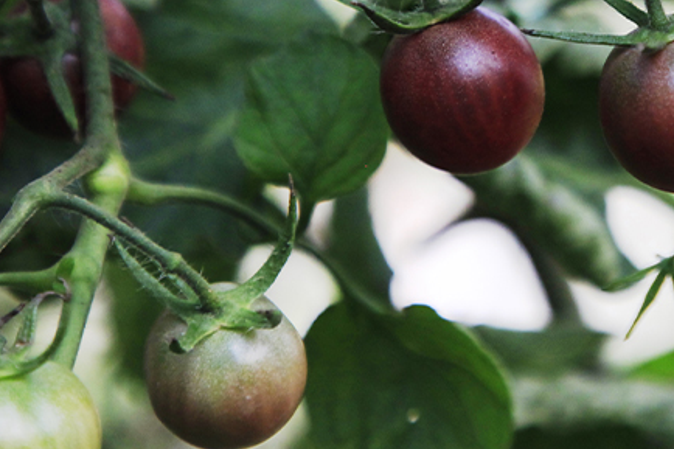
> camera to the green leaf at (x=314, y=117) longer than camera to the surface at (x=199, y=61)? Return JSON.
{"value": false}
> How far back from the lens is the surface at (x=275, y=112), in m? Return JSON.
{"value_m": 0.364}
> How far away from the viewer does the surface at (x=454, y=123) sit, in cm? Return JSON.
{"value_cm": 32.4}
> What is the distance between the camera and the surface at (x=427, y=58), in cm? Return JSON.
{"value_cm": 32.3}
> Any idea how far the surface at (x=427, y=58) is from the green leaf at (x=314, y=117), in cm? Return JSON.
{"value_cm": 4.6}
